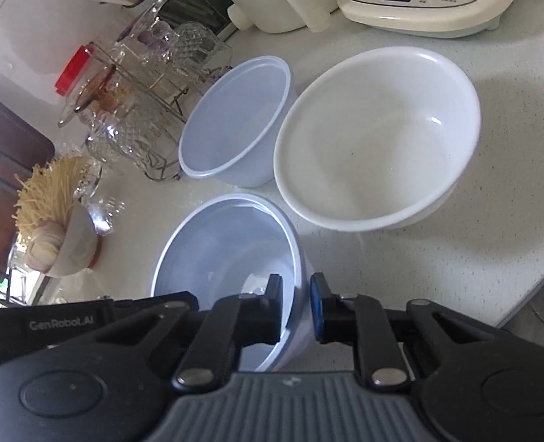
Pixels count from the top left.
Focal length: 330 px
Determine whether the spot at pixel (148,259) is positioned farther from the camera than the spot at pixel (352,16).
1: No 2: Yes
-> 2
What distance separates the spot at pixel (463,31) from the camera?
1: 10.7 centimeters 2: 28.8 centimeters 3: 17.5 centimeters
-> 3
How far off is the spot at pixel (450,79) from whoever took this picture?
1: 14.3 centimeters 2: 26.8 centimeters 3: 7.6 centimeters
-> 1
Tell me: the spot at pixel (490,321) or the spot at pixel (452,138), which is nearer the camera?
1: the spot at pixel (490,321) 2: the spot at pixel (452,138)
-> 1
